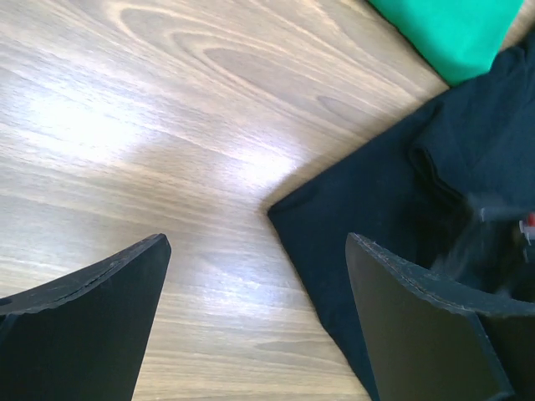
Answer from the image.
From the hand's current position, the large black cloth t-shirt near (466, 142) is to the right.
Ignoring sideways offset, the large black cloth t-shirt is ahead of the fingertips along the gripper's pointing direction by 0.17 m.
